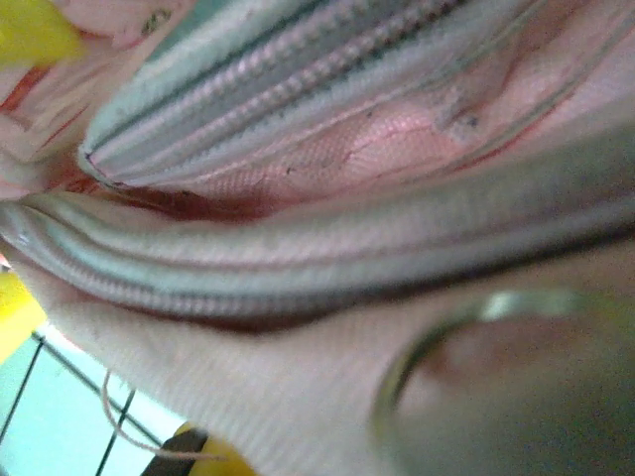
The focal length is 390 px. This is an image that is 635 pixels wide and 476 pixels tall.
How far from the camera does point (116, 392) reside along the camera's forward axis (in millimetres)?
261

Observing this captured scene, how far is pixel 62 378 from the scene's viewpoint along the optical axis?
283 mm

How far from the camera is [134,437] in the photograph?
250 mm

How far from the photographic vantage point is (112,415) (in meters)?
0.260

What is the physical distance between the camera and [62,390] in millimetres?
281

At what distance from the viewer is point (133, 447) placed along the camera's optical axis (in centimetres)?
24.9

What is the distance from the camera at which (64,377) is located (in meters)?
0.281

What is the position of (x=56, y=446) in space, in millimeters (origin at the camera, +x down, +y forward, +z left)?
(145, 275, 185)

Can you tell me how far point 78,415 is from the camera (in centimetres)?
27.1

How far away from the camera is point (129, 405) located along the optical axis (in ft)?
0.837
